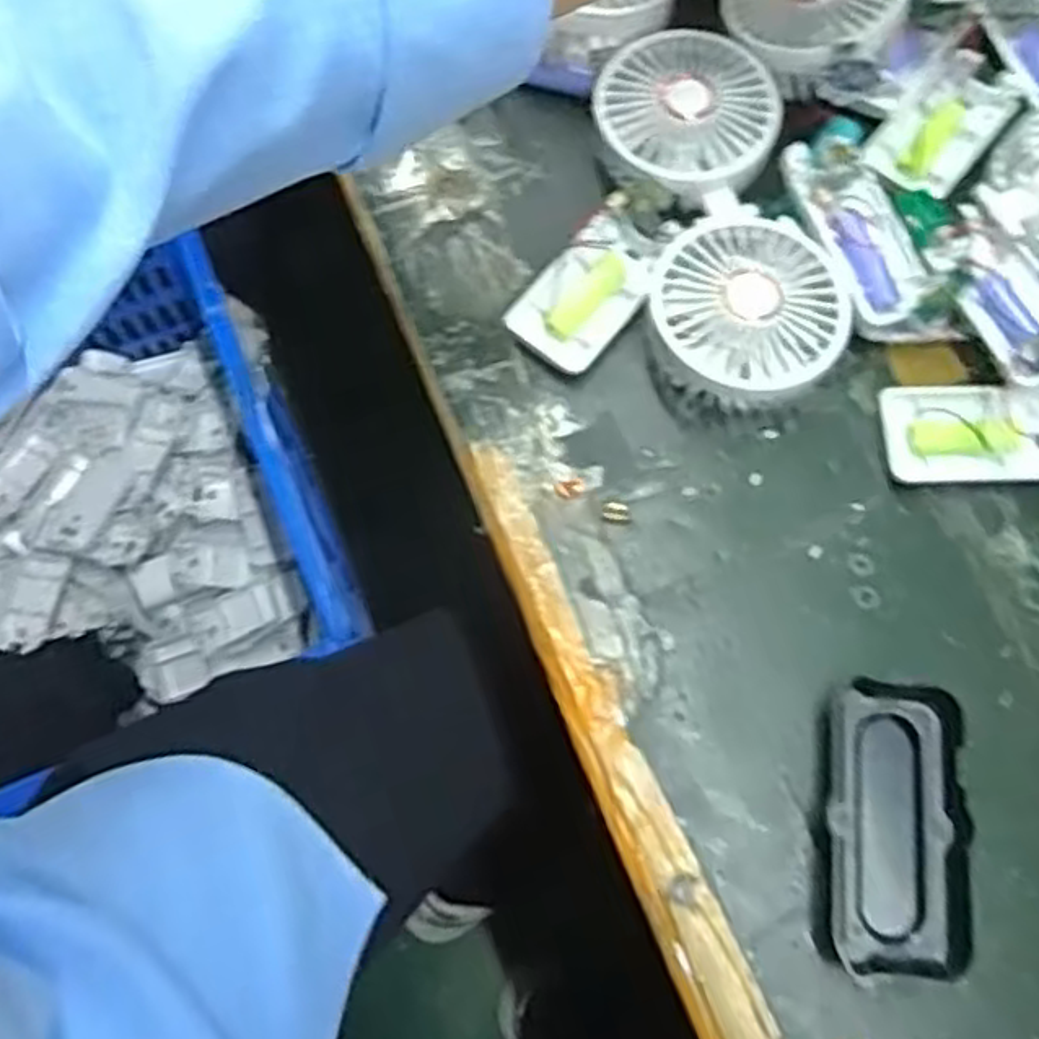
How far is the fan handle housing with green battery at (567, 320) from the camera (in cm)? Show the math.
Edge pixels: (624, 250), (537, 358)
Actual span ≈ 6.6 cm
Span in the image = √((624 - 537)² + (358 - 250)²) = 139 px
Focal length ≈ 1030 px
Depth = focal length × actual span / span in the image = 1030 × 6.6 / 139 = 48.9 cm
